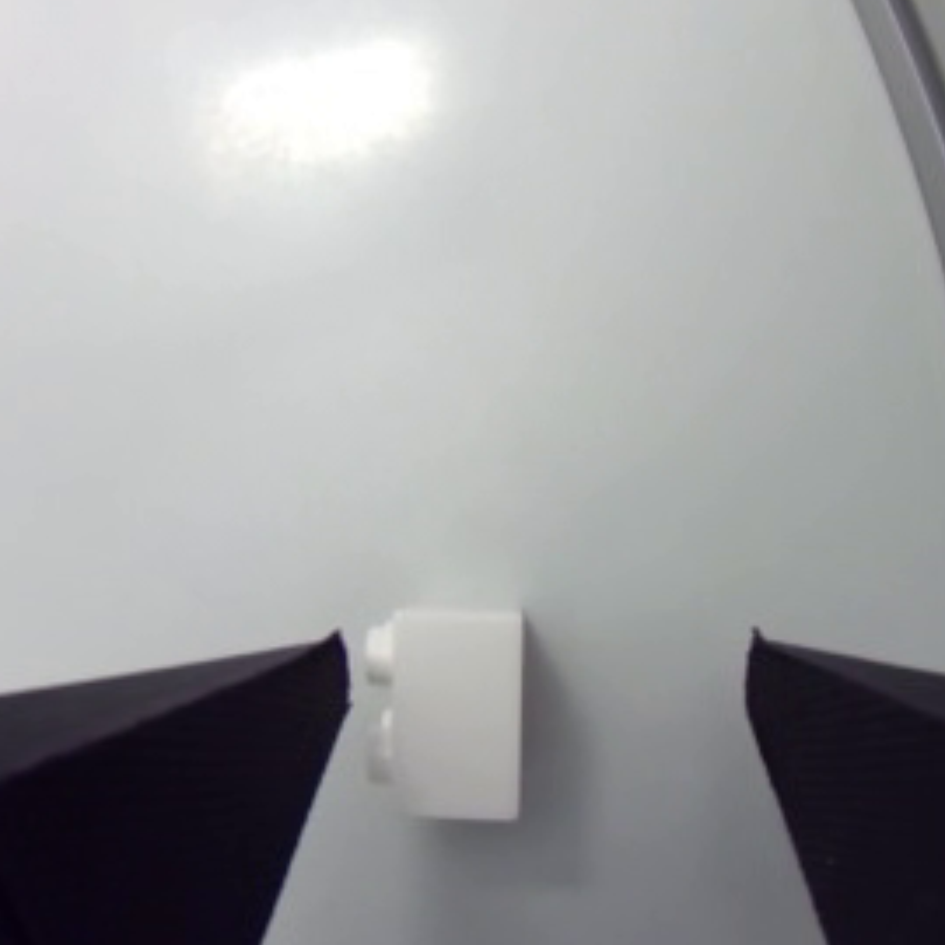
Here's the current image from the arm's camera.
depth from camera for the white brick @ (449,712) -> 0.111 metres
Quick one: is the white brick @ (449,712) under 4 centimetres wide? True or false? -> true
